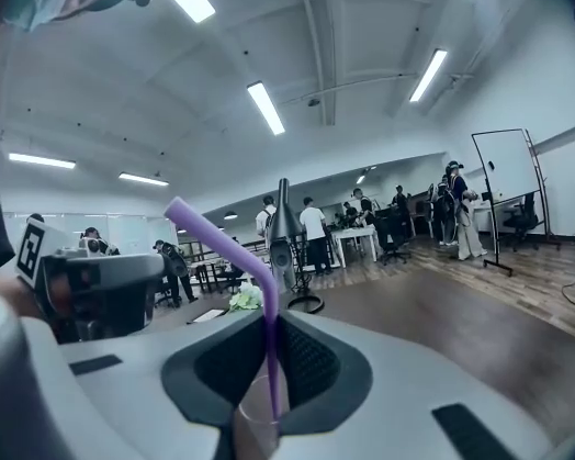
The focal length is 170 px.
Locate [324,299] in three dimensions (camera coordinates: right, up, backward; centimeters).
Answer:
(14.8, -27.4, -62.5)

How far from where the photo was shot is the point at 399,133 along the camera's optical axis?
134.89 inches

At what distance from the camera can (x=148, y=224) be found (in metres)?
3.957

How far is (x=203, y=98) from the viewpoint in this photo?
2351mm

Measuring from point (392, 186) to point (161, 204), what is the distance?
26.771 feet

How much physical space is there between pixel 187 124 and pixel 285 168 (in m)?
2.526

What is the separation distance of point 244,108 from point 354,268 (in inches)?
159.42

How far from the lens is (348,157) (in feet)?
12.398

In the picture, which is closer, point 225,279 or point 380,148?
point 380,148

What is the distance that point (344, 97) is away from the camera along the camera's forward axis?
2.879 meters

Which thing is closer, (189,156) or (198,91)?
(198,91)

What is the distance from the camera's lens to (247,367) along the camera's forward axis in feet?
0.254

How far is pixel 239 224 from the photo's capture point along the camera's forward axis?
4.936 m

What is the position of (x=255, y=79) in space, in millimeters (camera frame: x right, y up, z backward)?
(-517, 2596, -2252)

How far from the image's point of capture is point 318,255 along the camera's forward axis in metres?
3.465

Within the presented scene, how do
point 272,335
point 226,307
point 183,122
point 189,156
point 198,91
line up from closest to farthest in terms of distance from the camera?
1. point 272,335
2. point 226,307
3. point 198,91
4. point 183,122
5. point 189,156

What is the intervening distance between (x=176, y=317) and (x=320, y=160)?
4.151m

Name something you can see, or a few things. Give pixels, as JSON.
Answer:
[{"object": "purple bendy straw", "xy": [272, 351]}, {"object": "cup", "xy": [261, 412]}]
